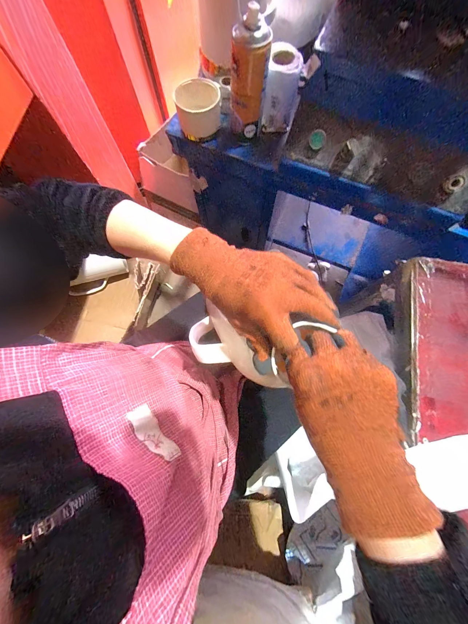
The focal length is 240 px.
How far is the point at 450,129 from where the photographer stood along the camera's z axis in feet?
1.207

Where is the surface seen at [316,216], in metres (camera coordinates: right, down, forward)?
(0.350, -0.407, 1.019)

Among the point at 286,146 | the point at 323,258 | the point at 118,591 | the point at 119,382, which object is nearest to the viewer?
the point at 118,591

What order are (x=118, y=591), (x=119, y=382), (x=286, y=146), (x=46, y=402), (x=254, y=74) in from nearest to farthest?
(x=118, y=591)
(x=46, y=402)
(x=119, y=382)
(x=254, y=74)
(x=286, y=146)

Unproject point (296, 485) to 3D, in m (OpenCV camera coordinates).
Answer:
(0.133, 0.368, 0.506)

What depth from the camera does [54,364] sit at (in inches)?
7.68

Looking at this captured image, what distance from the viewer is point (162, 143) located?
88.3cm

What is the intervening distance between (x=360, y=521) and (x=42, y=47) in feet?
2.727

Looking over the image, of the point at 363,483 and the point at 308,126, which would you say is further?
the point at 308,126

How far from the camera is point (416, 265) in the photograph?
16.53 inches

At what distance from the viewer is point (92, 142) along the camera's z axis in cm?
62.1

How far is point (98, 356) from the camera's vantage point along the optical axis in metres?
0.236

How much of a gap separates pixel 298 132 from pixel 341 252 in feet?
2.159

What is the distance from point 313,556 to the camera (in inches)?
19.27

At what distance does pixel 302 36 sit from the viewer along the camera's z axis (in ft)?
1.816

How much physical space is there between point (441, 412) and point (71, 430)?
47.1 centimetres

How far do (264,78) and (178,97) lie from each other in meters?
0.188

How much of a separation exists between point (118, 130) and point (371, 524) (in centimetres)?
141.6

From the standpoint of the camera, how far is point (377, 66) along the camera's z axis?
358mm

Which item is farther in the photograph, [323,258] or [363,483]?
[323,258]

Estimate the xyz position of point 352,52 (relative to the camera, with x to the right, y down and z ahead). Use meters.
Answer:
(0.176, -0.384, 0.354)

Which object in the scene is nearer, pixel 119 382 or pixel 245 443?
pixel 119 382

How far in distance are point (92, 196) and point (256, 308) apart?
20.2 centimetres
